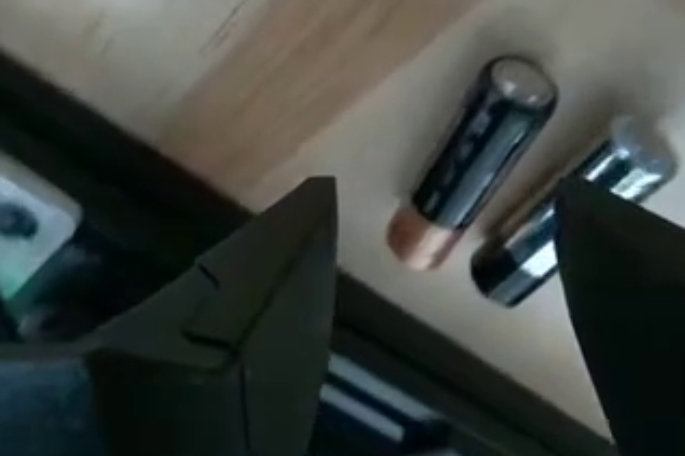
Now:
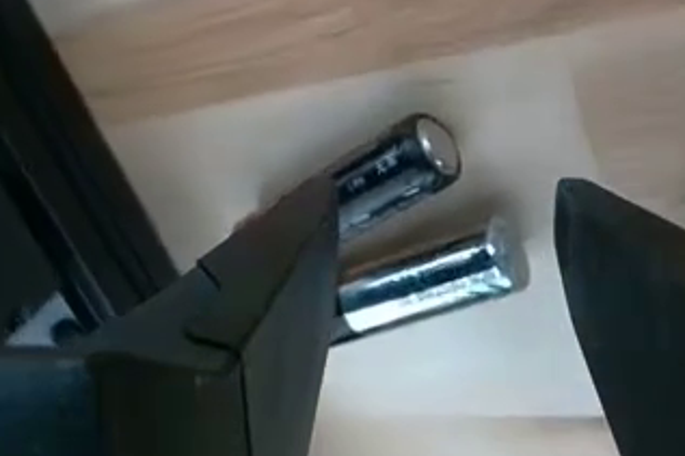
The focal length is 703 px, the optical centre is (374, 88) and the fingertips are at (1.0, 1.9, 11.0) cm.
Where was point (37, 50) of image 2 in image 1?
[149, 162]
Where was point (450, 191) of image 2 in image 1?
[558, 114]
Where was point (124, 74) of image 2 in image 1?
[230, 144]
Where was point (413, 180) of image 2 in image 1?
[513, 127]
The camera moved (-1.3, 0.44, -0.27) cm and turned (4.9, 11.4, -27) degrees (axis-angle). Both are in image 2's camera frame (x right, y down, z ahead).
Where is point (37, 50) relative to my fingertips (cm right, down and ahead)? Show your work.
Same point in image 1: (149, 162)
Lens distortion: small
Corrected for the turn = (149, 162) rotated by (-4.9, -11.4, 27) degrees = (-40, 75)
Disparity in x = -40 - 37 = -77 px
Pixels from centre = -40 - 374 = -414 px
Depth = (focal length × move right - pixels from centre × move ahead) / disparity = (703 × (-1.3) - (-414) × (-0.27)) / (-77) = (-913.9 - 111.78) / (-77) = -1025.68 / (-77) = 13.3 cm
Right of the camera = (x - centre x) × depth / focal length = (37 - 374) × 13.3 / 703 = -6.4 cm
Down from the camera = (y - centre y) × depth / focal length = (50 - 88) × 13.3 / 703 = -0.7 cm
Offset = (right, down, depth) - fingertips = (-6.4, -0.7, 13.3) - (1.0, 1.9, 11.0) = (-7.4, -2.6, 2.3) cm
If I closed now, would that point be between the fingertips? no
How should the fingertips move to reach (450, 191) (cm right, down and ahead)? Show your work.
Same point in image 1: (558, 114)
Lens distortion: small
Corrected for the turn = (558, 114) rotated by (-4.9, -11.4, 27) degrees = (375, 219)
Disparity in x = 375 - 450 = -75 px
Pixels from centre = 375 - 374 = 1 px
Depth = (focal length × move right - pixels from centre × move ahead) / disparity = (703 × (-1.3) - 1 × (-0.27)) / (-75) = (-913.9 - (-0.27)) / (-75) = -913.63 / (-75) = 12.2 cm
Right of the camera = (x - centre x) × depth / focal length = (450 - 374) × 12.2 / 703 = 1.3 cm
Down from the camera = (y - centre y) × depth / focal length = (191 - 88) × 12.2 / 703 = 1.8 cm
Offset = (right, down, depth) - fingertips = (1.3, 1.8, 12.2) - (1.0, 1.9, 11.0) = (0.3, -0.1, 1.2) cm
If I closed now, would that point be between the fingertips? maybe
